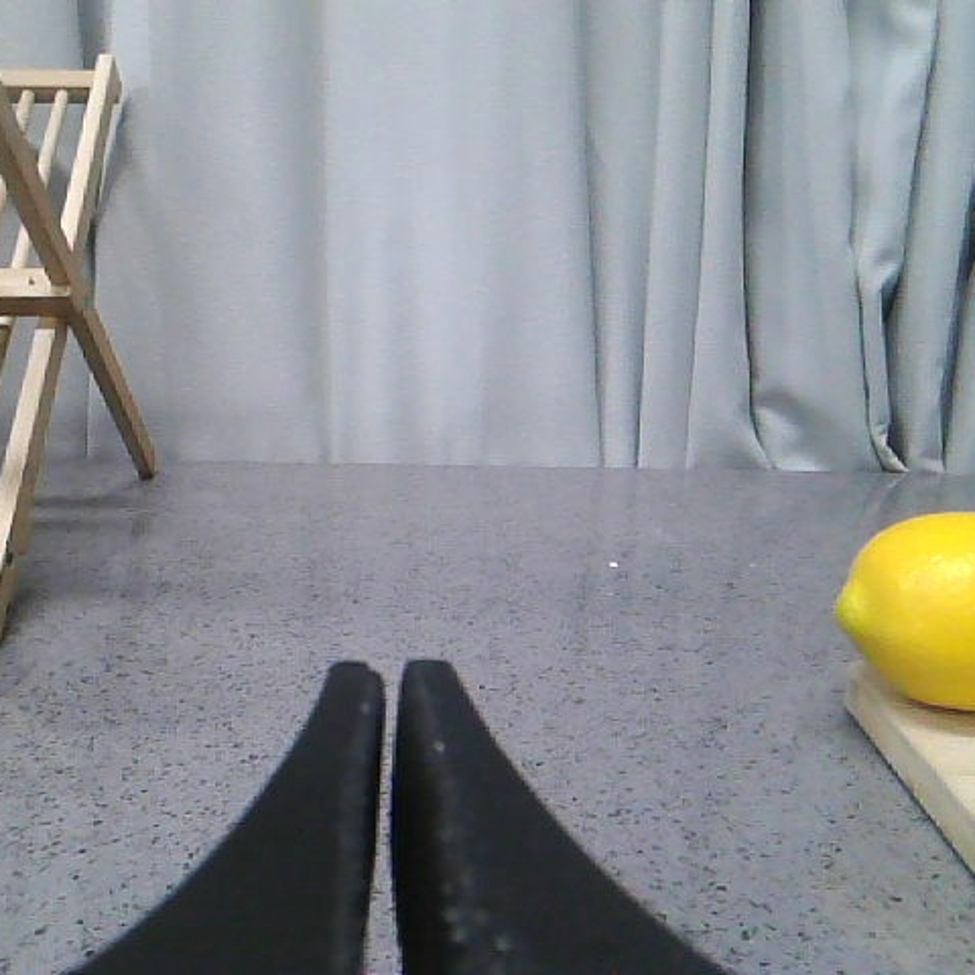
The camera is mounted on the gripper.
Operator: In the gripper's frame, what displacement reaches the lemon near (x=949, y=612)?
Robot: right: 174 millimetres, down: 86 millimetres, forward: 175 millimetres
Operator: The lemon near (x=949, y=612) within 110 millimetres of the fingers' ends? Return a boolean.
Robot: false
